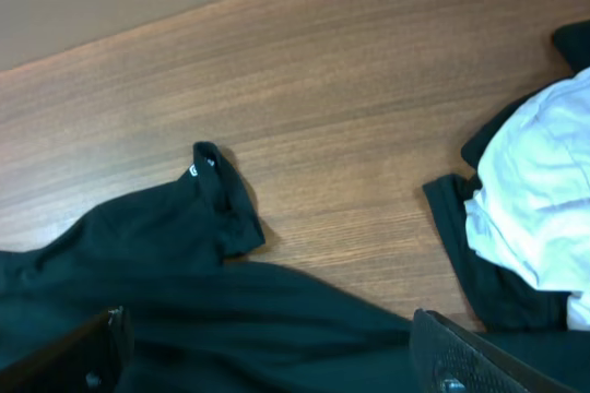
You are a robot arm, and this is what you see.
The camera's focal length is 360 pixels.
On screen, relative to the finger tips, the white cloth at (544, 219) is higher.
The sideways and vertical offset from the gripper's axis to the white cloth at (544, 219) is 8.7 inches right and 2.5 inches down.
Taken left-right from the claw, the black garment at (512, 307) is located 7.8 inches right.
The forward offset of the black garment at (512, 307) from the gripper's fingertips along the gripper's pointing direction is 6.1 inches.
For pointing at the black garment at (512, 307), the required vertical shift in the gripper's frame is down.
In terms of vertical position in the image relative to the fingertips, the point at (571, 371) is further down.
